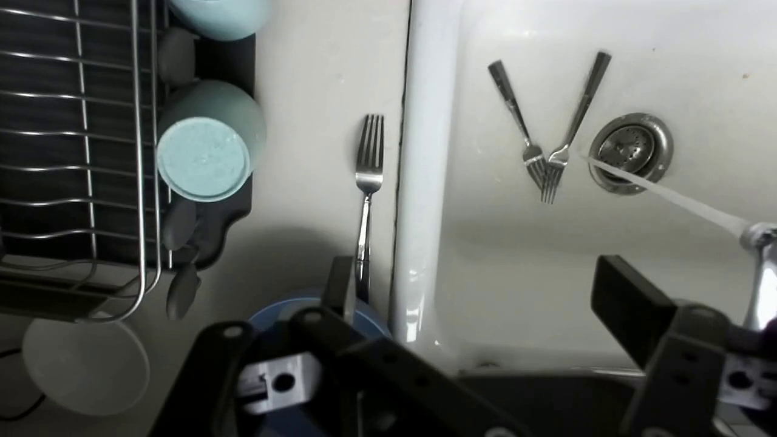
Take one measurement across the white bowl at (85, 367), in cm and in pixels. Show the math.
Real span ≈ 13.5 cm
Edge pixels: (25, 366), (150, 370)
Span in pixels = √((150 - 25)² + (370 - 366)²) = 125 px
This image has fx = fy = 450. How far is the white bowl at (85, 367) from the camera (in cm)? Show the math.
Depth = focal length · real span / span in pixels = 450 · 13.5 / 125 = 48.6 cm
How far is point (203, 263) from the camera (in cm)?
44.2
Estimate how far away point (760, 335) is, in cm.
11.3
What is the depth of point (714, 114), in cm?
58.7
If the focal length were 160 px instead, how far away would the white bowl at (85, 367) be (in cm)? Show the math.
Depth = focal length · real span / span in pixels = 160 · 13.5 / 125 = 17.3 cm
